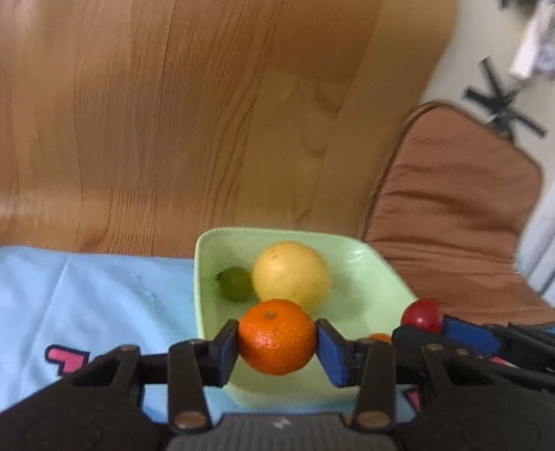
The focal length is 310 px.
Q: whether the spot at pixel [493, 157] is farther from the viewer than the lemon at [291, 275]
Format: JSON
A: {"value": true}
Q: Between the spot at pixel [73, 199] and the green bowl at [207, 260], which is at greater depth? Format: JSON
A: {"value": "spot at pixel [73, 199]"}
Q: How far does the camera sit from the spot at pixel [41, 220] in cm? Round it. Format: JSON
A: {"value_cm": 28}
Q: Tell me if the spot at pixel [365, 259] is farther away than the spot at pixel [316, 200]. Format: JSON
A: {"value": false}
